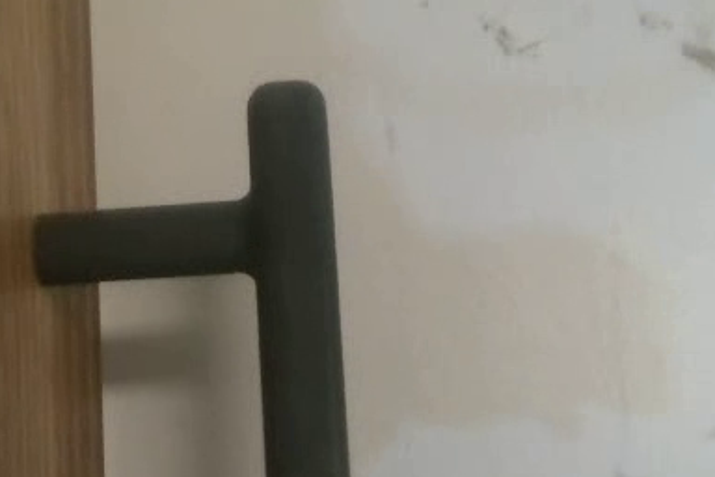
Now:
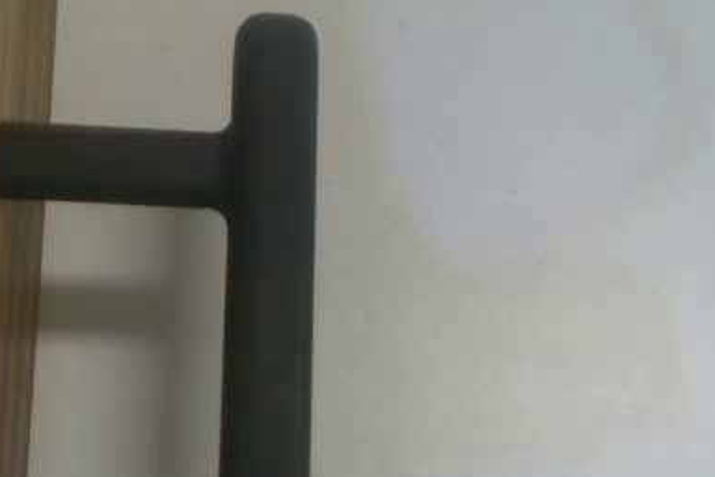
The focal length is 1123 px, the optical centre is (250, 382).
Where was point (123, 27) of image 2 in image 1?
out of view
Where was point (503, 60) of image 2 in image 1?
out of view
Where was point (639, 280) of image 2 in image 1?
out of view
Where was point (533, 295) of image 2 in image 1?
out of view
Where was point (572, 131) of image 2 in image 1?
out of view
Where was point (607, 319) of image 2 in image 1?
out of view
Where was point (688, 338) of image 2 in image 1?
out of view
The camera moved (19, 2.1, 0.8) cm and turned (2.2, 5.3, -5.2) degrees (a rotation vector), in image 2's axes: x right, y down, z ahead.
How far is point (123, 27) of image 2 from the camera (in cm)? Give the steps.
In image 1: out of view, so can't triangulate
Estimated depth ≈ 27.0 cm
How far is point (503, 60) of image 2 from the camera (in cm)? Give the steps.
In image 1: out of view, so can't triangulate
Estimated depth ≈ 27.0 cm
